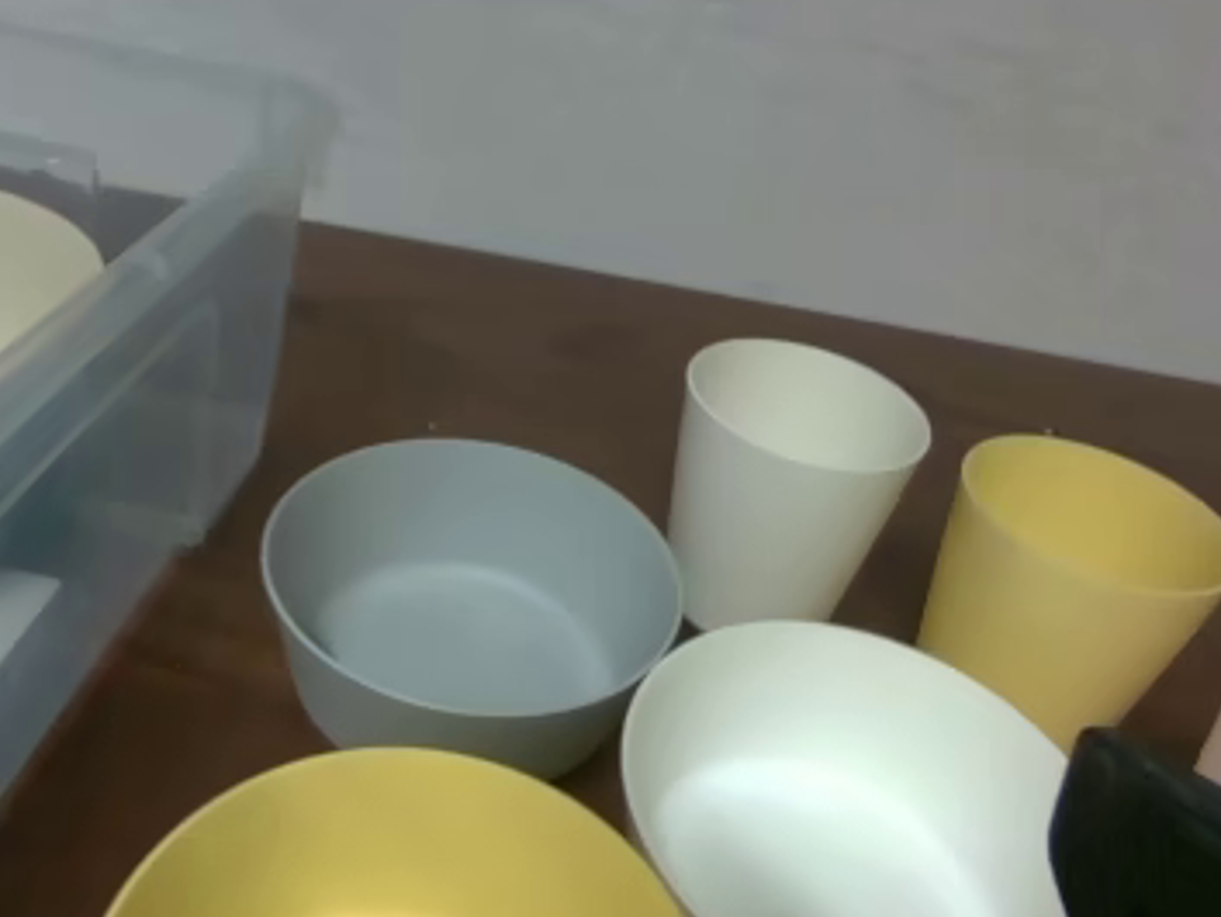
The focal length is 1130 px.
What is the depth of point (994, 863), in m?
0.289
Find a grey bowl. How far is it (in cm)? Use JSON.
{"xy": [468, 572], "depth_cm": 38.0}
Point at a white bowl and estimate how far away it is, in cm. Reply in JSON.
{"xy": [838, 773], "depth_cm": 31.9}
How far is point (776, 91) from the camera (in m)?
0.563
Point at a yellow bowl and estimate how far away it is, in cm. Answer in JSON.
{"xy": [392, 891], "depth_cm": 26.2}
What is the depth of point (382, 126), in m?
0.592
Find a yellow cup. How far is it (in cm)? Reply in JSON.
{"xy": [1053, 634], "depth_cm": 30.3}
